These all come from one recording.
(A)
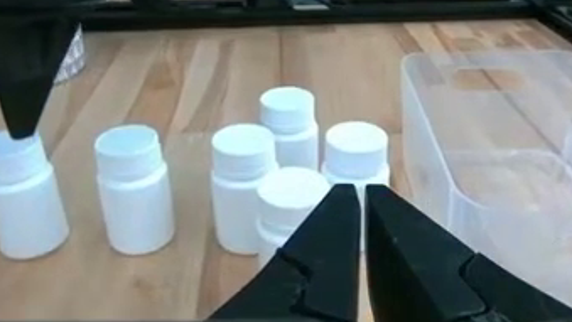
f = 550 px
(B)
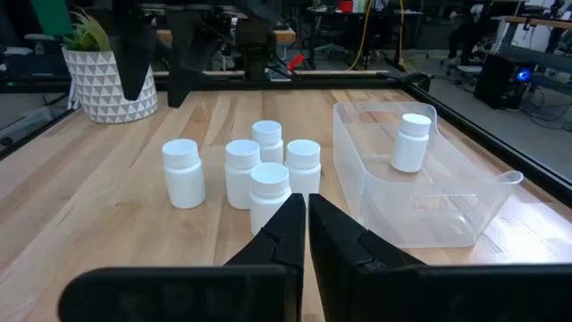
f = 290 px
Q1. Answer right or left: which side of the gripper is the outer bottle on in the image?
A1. left

